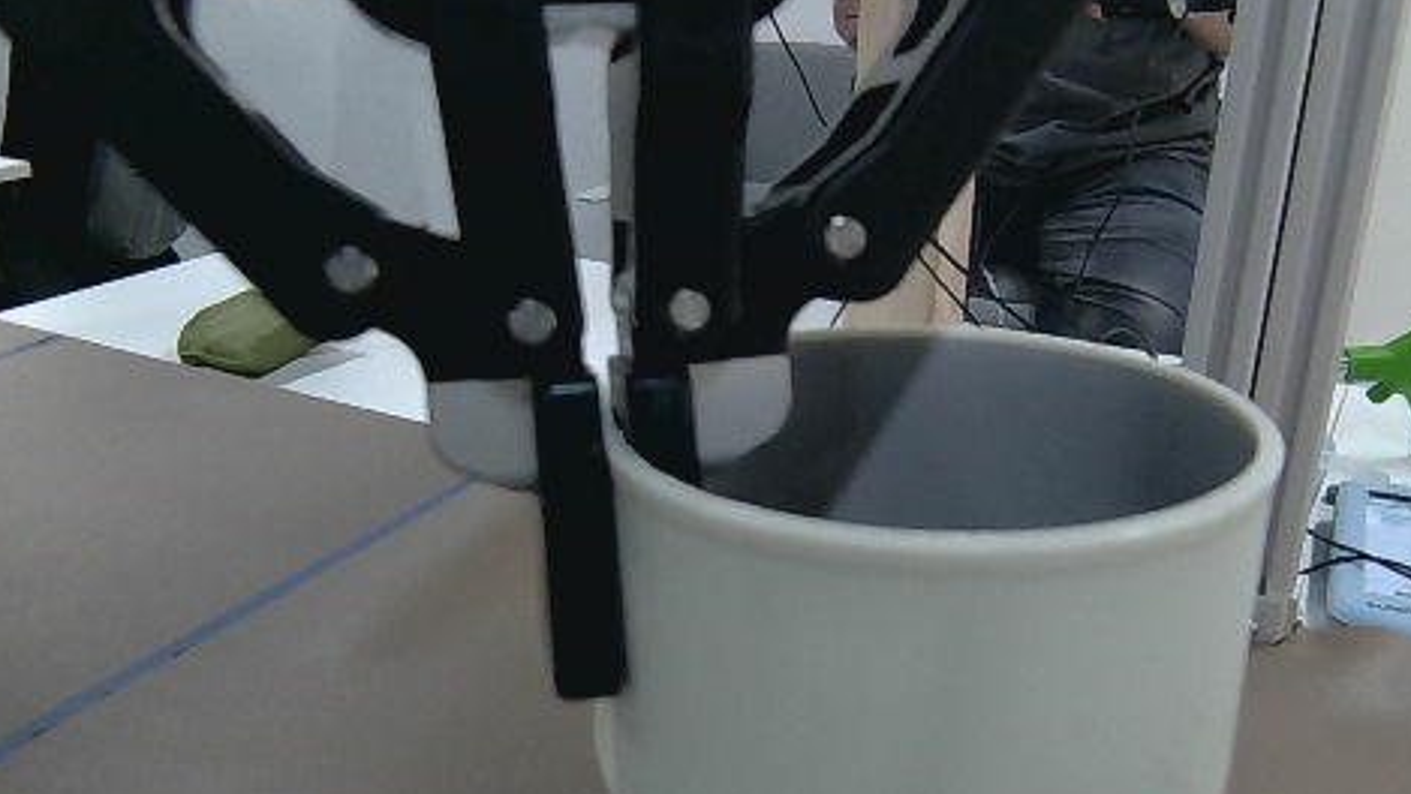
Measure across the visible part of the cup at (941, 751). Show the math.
Real size ~ 7.0 cm
Edge pixels: (615, 751), (1228, 751)
Size in pixels = 1228 - 615 = 613 px
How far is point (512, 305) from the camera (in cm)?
15.7
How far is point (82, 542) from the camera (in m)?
0.696
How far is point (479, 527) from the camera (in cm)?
71.9
